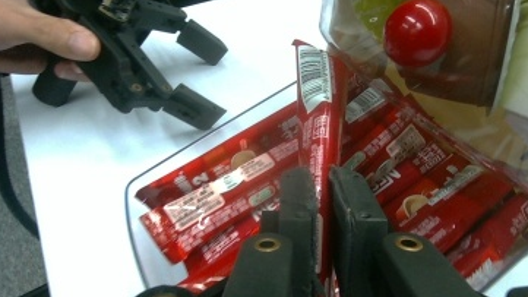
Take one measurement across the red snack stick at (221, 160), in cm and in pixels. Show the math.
Physical size: about 1.3 cm
Edges: (214, 148), (228, 172)
Apparent size = sqrt((228 - 214)^2 + (172 - 148)^2) = 28 px
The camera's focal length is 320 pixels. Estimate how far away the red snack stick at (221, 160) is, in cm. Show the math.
Depth = focal length * physical size / apparent size = 320 * 1.3 / 28 = 14.9 cm
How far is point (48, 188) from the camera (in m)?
0.212
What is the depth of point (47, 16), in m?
0.181
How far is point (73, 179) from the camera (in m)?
0.217
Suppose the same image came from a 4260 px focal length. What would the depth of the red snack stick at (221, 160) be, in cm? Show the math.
Depth = focal length * physical size / apparent size = 4260 * 1.3 / 28 = 197.8 cm
